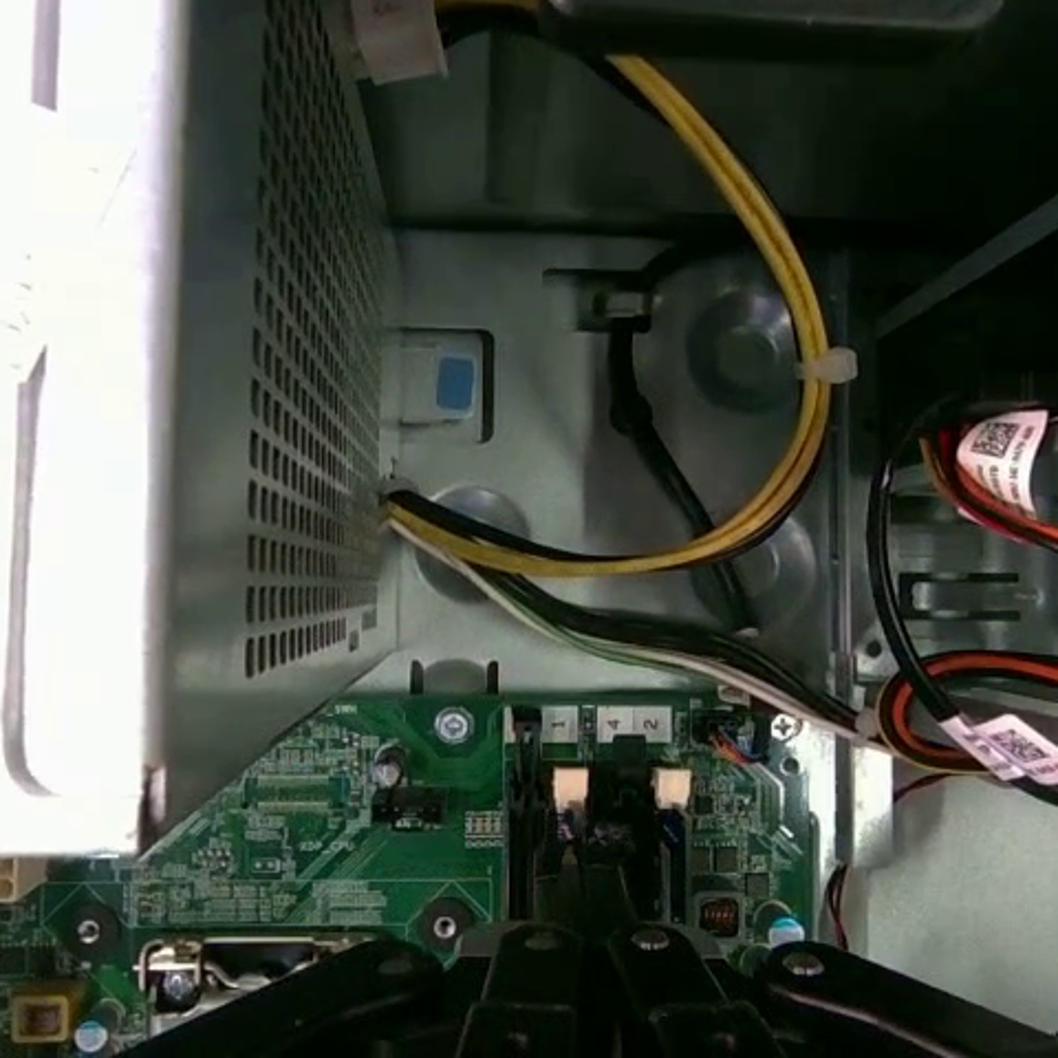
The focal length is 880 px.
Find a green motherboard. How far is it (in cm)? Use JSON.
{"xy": [364, 827], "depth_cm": 18.8}
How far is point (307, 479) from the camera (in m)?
0.094
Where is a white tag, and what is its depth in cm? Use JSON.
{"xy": [997, 452], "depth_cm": 14.0}
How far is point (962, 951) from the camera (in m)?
0.209
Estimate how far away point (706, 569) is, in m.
0.206
